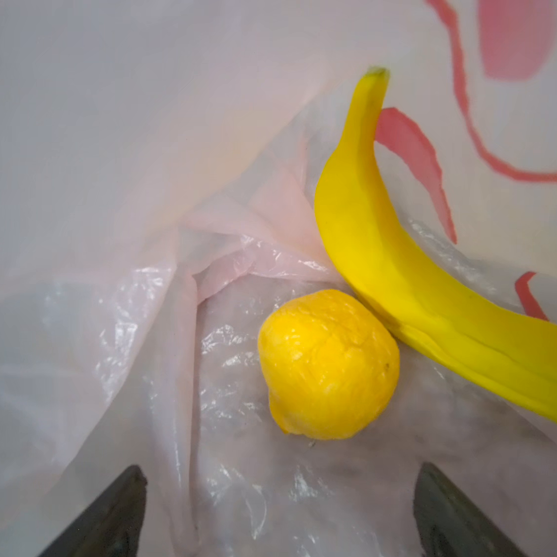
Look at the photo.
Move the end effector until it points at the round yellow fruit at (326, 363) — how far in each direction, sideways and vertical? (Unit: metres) right: 0.017 metres, up: 0.017 metres
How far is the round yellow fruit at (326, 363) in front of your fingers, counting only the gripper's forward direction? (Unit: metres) 0.028 metres
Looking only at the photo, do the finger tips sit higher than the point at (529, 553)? yes
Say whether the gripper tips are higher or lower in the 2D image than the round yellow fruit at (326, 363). lower
